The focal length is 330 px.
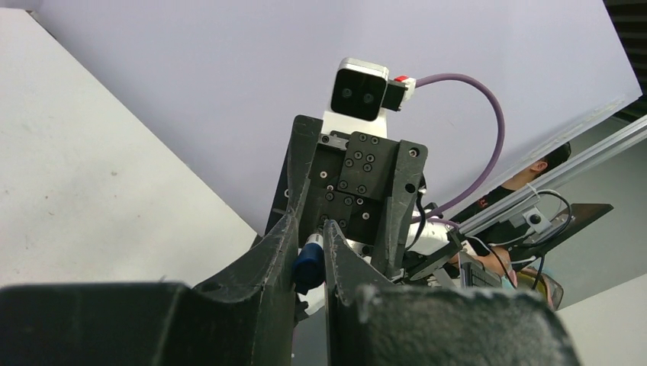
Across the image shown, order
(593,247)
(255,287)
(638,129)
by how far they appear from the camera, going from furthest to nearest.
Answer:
1. (593,247)
2. (638,129)
3. (255,287)

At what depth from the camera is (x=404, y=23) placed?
686 millimetres

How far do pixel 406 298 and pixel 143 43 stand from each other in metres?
0.887

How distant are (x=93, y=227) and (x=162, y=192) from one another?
17.6cm

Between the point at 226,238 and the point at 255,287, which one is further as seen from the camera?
the point at 226,238

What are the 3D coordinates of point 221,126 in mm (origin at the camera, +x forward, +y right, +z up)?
(807, -245, 149)

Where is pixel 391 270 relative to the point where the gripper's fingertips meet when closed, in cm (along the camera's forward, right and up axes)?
(3.7, 4.5, -3.0)

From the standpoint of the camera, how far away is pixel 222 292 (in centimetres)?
6.8

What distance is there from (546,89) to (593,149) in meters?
0.164

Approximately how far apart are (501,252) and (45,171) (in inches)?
36.43

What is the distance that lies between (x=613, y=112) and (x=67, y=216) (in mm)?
1092

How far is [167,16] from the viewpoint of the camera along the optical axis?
2.339 ft

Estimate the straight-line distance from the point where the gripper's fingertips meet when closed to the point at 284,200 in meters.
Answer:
0.107

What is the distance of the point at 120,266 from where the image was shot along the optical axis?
529 millimetres

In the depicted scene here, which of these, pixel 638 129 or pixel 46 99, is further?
pixel 638 129

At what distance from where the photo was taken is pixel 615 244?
224.6cm

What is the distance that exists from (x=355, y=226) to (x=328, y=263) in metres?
0.168

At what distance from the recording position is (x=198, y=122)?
808 millimetres

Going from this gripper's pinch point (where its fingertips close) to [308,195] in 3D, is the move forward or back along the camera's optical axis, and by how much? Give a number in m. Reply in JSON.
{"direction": "forward", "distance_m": 0.112}

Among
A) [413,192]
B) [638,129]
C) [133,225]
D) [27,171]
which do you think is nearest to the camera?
[413,192]

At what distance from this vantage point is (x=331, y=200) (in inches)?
10.27

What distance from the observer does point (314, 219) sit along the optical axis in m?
0.259

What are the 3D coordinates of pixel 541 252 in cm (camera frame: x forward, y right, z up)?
(71.2, 47.8, -14.3)

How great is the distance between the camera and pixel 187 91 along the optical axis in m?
0.778

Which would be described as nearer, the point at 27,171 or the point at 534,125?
the point at 27,171

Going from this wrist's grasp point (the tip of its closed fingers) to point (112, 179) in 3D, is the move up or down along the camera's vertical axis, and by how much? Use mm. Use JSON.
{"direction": "up", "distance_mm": 31}

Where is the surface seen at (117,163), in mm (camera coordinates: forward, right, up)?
(645, -403, 47)
